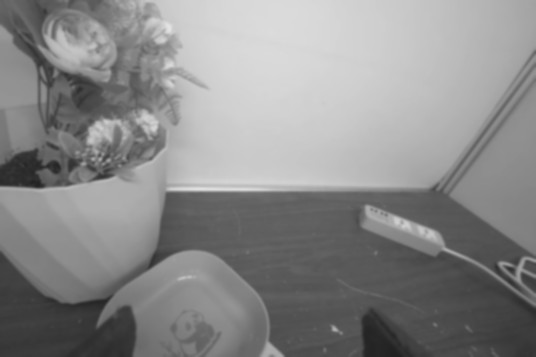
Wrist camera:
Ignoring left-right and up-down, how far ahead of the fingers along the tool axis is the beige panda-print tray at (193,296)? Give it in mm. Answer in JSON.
{"result_mm": 129}
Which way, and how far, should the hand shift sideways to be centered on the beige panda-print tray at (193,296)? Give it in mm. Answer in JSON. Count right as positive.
{"right_mm": -62}
